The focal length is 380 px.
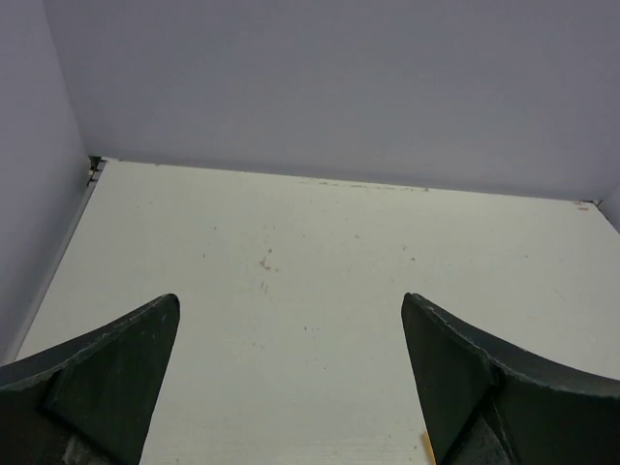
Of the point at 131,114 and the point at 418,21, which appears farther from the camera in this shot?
the point at 131,114

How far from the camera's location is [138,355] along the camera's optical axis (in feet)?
0.36

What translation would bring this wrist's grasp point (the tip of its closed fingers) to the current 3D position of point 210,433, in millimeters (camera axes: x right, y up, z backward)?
(-114, -205, -286)

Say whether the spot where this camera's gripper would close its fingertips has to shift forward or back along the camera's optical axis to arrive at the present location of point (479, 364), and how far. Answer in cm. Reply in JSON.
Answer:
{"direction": "back", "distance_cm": 6.5}

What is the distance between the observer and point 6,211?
483mm

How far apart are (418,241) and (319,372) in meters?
0.33

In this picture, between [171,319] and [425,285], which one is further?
[425,285]

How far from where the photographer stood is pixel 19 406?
65 mm

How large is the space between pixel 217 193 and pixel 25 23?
0.35 metres

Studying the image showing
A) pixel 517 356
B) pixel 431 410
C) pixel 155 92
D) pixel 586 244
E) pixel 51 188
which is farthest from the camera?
pixel 586 244

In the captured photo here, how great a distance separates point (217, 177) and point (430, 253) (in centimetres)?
43.1

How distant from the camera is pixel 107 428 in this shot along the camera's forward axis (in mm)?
93

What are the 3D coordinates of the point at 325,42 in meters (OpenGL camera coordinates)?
(0.016, 0.313, -0.607)

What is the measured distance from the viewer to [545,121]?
761 millimetres

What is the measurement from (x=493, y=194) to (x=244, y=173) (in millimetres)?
579

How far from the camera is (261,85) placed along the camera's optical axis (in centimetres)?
65.1

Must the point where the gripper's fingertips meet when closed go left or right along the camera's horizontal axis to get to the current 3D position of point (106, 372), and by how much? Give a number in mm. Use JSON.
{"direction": "left", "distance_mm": 44}

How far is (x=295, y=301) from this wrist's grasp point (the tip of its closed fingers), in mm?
435

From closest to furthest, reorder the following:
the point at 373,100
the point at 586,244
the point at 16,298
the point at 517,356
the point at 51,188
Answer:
the point at 517,356 < the point at 16,298 < the point at 51,188 < the point at 373,100 < the point at 586,244

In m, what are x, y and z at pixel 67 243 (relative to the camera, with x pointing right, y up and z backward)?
(-0.383, -0.012, -0.576)

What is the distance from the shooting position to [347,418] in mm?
472

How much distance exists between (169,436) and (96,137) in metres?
0.55

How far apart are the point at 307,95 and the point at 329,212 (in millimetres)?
216

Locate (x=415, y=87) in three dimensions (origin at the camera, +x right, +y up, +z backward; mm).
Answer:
(179, 267, -679)

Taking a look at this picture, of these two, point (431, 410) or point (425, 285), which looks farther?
point (425, 285)

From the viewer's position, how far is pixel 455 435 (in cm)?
9.6

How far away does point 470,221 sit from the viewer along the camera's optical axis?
30.84 inches
